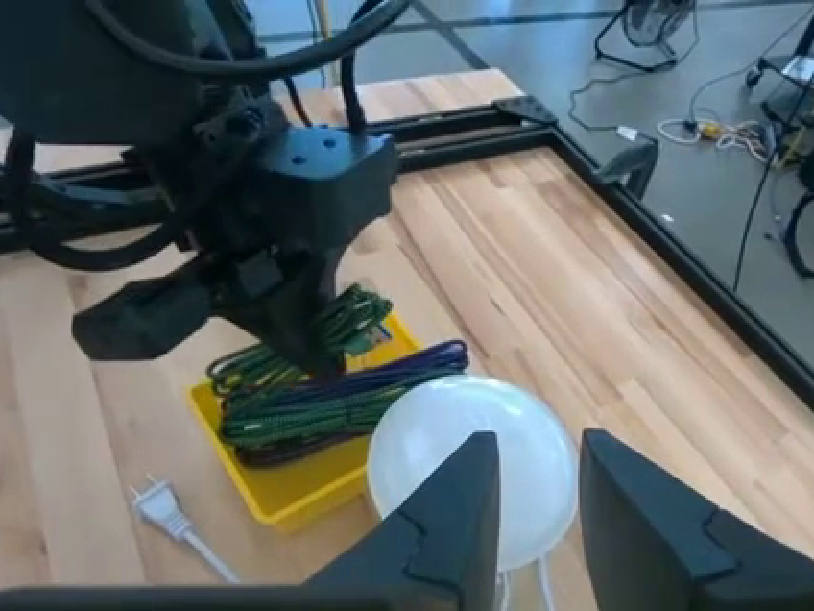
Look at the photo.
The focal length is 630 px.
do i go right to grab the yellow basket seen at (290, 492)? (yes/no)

no

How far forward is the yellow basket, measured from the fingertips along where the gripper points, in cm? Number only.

26

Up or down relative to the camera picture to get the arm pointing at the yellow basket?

down

